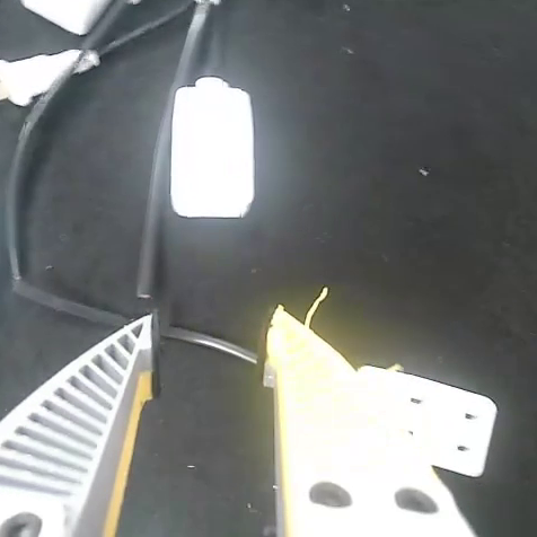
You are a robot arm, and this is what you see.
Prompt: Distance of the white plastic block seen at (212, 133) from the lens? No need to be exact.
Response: Somewhere near 8 in.

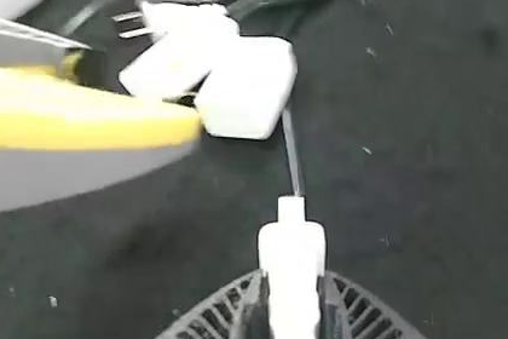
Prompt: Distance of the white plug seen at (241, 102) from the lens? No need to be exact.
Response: Somewhere near 9 in.

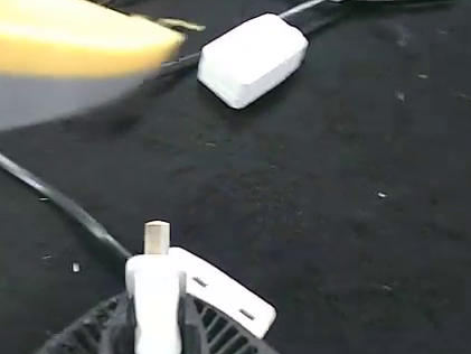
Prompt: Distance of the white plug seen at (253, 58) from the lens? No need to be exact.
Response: Somewhere near 9 in.

